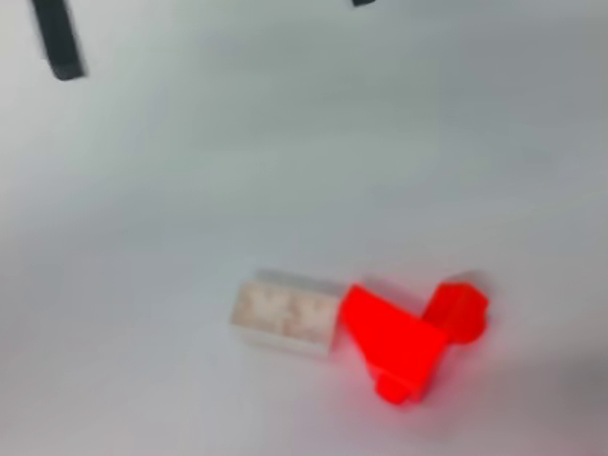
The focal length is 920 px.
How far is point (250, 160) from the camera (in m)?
0.308
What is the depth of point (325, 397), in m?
0.266
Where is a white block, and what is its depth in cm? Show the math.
Position in the image: (284, 316)
Edge pixels: (235, 307), (335, 326)
Span in the image = √((335 - 235)² + (326 - 307)²) = 102 px
True span ≈ 3.0 cm
Distance from the camera = focal length · true span / span in the image = 920 · 3.0 / 102 = 27.1 cm
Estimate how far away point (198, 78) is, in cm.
32.8
